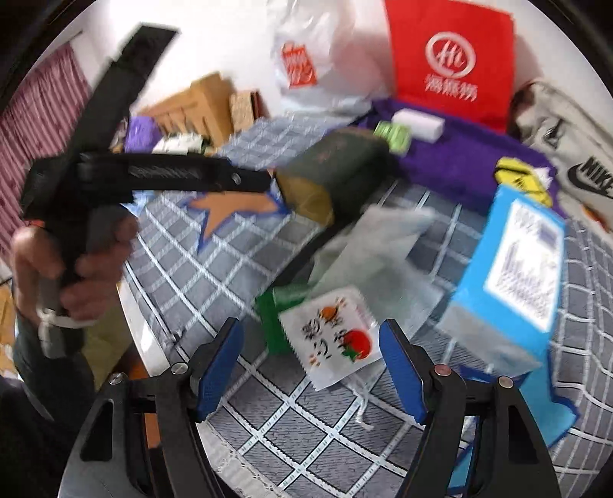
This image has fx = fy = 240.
> Looking at this photo, what's the depth of point <417, 328>? Tell me briefly.
6.8 inches or so.
> Which is nearer in depth, point <284, 359> or point <136, 304>? Answer in a sentence.
Point <284, 359> is closer.
> How far back is point <236, 68> relative to point <218, 258>, as seen by the camera? Tell me briefly.
Approximately 14.8 inches.
> Measure how far point <236, 68> and point <174, 294> are from each other. Tell me briefly.
~34.0 inches
